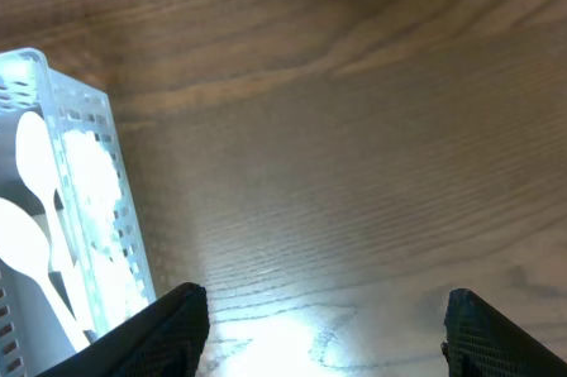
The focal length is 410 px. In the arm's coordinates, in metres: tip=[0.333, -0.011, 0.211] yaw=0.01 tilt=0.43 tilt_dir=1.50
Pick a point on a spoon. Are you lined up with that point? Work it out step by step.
Spoon: at (17, 238)
Going straight down, the gripper lands at: (315, 211)
Error right in the image ≈ -0.216 m
Error up in the image ≈ -0.018 m
Image right, in the arm's axes = (cos(yaw), sin(yaw)) = (cos(0.01), sin(0.01)) = (1.000, 0.010)
Image up, in the arm's axes = (-sin(yaw), cos(yaw)) = (-0.010, 1.000)
Move = error right * image right + error up * image up = -0.216 * (1.000, 0.010) + (-0.018) * (-0.010, 1.000) = (-0.216, -0.020) m
Goal = tip + move = (0.333, -0.011) + (-0.216, -0.020) = (0.117, -0.031) m
Length of the move = sqrt((-0.216)^2 + (-0.020)^2) = 0.217 m
Lined up (within 0.02 m)? 0.217 >= 0.02, so no
